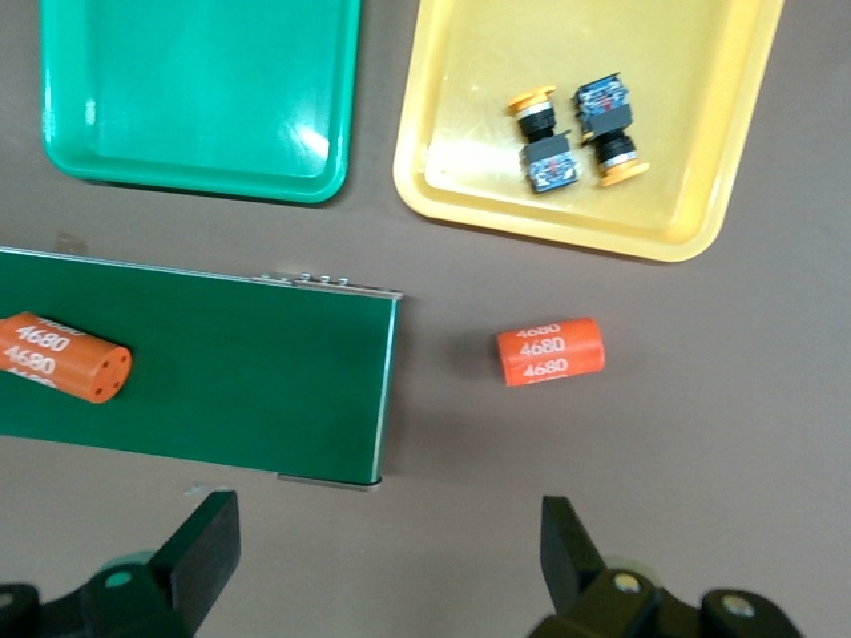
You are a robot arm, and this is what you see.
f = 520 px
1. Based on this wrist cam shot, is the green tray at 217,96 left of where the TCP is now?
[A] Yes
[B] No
A
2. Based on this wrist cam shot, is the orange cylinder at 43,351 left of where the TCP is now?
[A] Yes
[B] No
A
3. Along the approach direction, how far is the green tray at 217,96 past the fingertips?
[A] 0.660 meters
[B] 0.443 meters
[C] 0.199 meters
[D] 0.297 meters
D
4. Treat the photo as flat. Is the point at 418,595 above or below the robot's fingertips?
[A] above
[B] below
B
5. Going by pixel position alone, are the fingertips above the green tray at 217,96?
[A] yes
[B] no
B
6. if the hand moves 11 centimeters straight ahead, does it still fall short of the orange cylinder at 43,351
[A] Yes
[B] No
A
